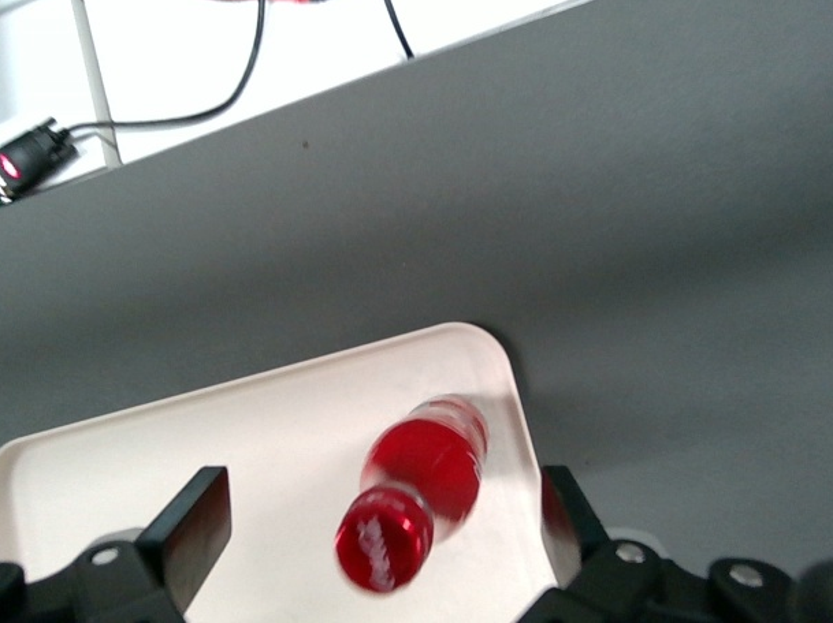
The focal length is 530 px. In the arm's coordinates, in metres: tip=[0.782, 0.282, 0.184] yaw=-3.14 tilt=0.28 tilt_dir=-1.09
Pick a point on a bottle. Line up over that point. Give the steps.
Bottle: pixel (423, 466)
Spot straight below the gripper: (406, 447)
Error right in the picture ≈ 0.007 m
Error up in the picture ≈ -0.006 m
Picture right, in the arm's axes = (cos(yaw), sin(yaw)) = (cos(-3.14), sin(-3.14)) = (-1.000, -0.002)
Picture up, in the arm's axes = (-sin(yaw), cos(yaw)) = (0.002, -1.000)
Move = error right · picture right + error up · picture up = 0.007 · (-1.000, -0.002) + (-0.006) · (0.002, -1.000) = (-0.007, 0.006) m
Target = tip + move = (0.782, 0.282) + (-0.007, 0.006) = (0.775, 0.288) m
Length of the move = √((-0.007)² + 0.006²) = 0.009 m
Lined up before moving (within 0.02 m)? 0.009 < 0.02, so yes
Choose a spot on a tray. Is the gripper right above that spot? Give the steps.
Tray: pixel (292, 431)
Spot straight below the gripper: (406, 447)
Error right in the picture ≈ -0.095 m
Error up in the picture ≈ -0.011 m, ignoring height (the point only appears above the landing spot because of the viewpoint)
Picture right, in the arm's axes = (cos(yaw), sin(yaw)) = (cos(-3.14), sin(-3.14)) = (-1.000, -0.002)
Picture up, in the arm's axes = (-sin(yaw), cos(yaw)) = (0.002, -1.000)
Move = error right · picture right + error up · picture up = -0.095 · (-1.000, -0.002) + (-0.011) · (0.002, -1.000) = (0.095, 0.011) m
Target = tip + move = (0.782, 0.282) + (0.095, 0.011) = (0.877, 0.293) m
Length of the move = √(0.095² + 0.011²) = 0.096 m
Lined up (within 0.02 m)? 0.096 ≥ 0.02, so no
